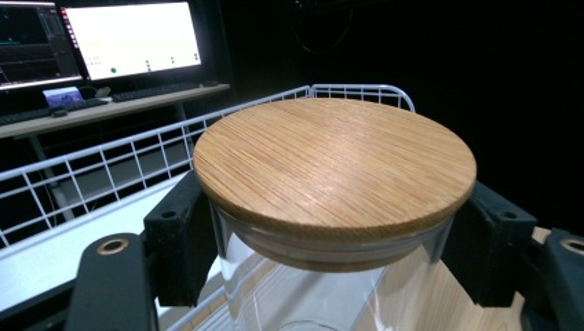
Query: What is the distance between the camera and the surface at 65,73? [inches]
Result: Approximately 57.0 inches.
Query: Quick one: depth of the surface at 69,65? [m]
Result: Approximately 1.451 metres.
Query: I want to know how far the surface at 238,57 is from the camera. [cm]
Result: Approximately 148.4 centimetres.
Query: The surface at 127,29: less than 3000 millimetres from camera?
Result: Yes.
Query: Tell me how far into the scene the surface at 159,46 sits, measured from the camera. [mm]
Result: Approximately 1677 millimetres.
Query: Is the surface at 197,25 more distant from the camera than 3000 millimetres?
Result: No.
